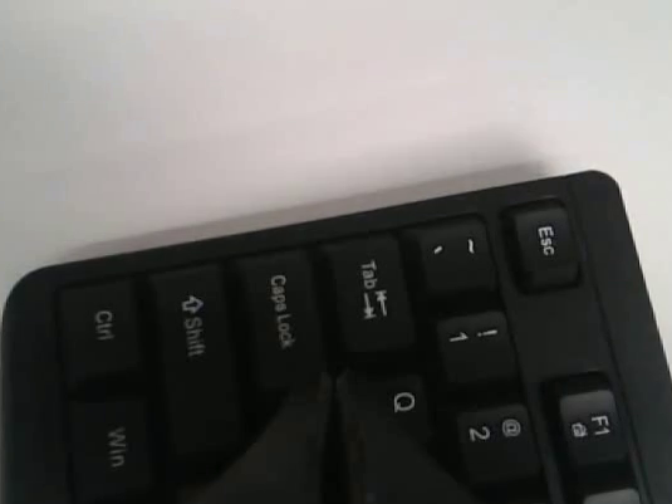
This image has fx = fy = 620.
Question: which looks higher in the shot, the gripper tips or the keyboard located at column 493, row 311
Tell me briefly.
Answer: The keyboard located at column 493, row 311 is higher in the shot.

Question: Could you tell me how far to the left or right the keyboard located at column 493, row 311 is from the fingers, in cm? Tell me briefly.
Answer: Probably 3.3 centimetres right.

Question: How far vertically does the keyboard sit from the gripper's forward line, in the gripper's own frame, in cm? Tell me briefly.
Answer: I'd say 2.2 centimetres up.

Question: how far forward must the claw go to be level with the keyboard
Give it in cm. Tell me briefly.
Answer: 1.7 centimetres or so.

